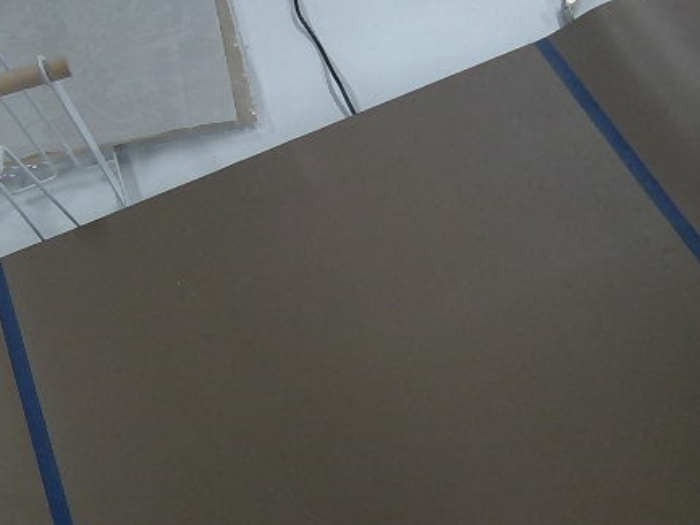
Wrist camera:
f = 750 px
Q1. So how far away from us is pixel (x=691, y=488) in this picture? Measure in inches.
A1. approximately 16.2 in

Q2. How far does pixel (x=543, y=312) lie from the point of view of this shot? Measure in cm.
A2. approximately 45.5 cm

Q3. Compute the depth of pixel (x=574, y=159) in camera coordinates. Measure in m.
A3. approximately 0.498 m

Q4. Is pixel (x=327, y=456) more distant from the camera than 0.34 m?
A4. yes

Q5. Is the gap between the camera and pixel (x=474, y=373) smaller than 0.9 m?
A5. yes

